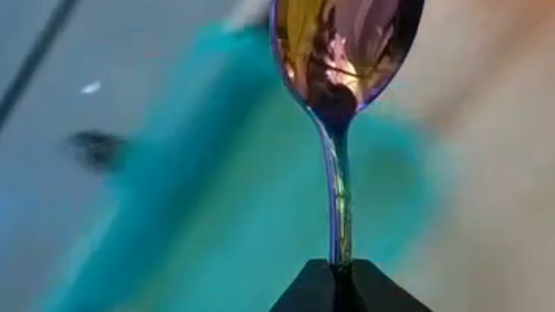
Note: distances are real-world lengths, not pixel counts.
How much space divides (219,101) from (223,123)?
15mm

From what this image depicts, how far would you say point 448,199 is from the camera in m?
0.23

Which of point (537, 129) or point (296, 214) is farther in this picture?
point (296, 214)

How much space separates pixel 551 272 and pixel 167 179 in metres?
0.18

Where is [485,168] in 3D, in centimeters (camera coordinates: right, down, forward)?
(9.4, 0.6, 22.4)

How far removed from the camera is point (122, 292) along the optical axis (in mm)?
282

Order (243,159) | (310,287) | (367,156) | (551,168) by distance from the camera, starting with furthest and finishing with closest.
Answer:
(243,159)
(367,156)
(551,168)
(310,287)

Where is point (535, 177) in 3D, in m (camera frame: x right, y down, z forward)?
(0.112, 0.010, 0.214)

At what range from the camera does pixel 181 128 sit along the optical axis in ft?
0.81

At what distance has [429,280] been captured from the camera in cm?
22.5

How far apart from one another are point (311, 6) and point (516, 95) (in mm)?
160

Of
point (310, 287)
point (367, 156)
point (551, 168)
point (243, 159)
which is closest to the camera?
point (310, 287)

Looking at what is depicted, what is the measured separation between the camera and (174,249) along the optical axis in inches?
11.29

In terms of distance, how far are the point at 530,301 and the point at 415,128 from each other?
0.306 feet

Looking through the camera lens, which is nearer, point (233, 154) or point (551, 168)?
point (551, 168)

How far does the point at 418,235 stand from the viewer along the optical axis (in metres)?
0.23

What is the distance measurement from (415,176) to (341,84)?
0.15 meters

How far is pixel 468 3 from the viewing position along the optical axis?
24.2 cm

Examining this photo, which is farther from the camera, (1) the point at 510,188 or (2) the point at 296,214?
(2) the point at 296,214

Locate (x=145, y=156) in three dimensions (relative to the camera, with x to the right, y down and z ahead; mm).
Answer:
(-63, 0, 244)

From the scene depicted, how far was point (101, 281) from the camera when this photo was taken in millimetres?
269

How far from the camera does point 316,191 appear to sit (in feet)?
0.84

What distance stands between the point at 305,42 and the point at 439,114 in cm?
15.4
